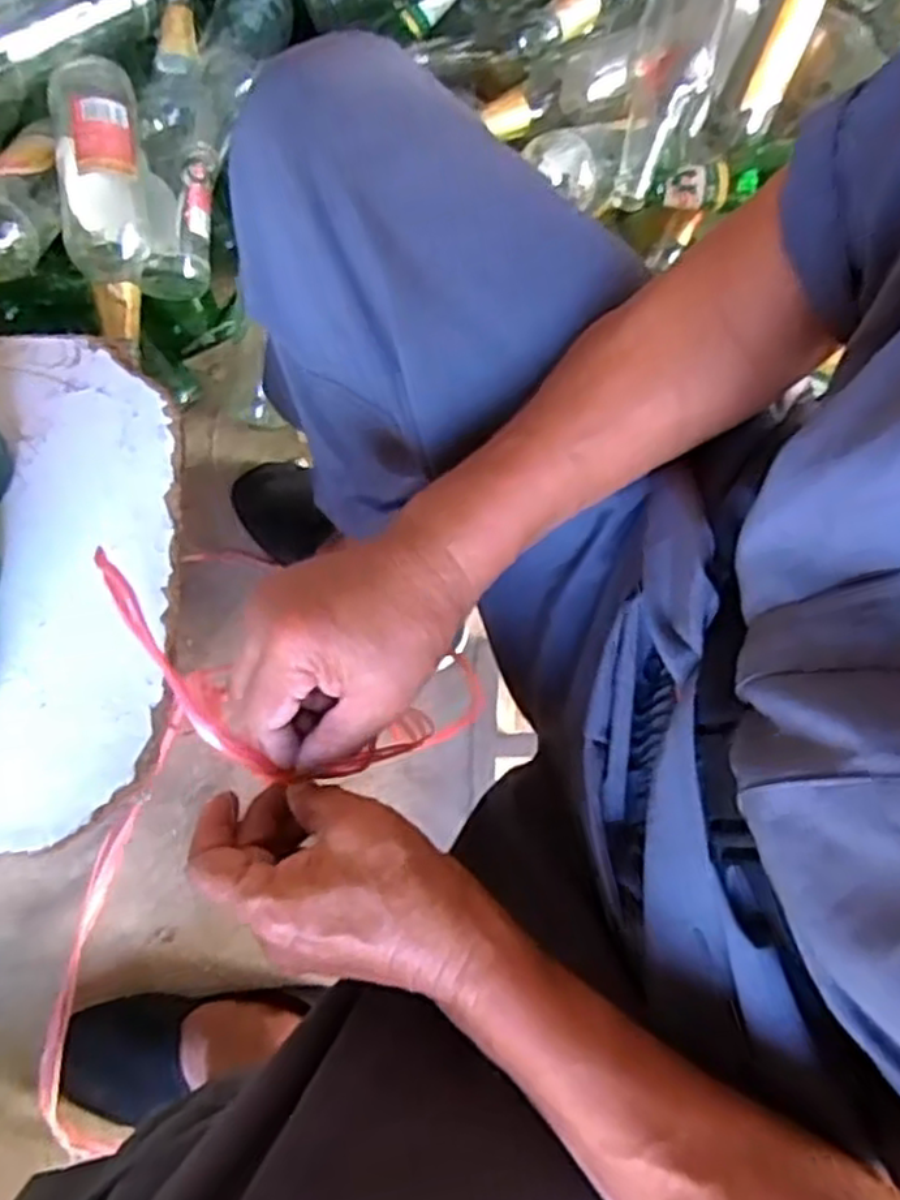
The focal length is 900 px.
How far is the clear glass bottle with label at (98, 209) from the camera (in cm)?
73.1
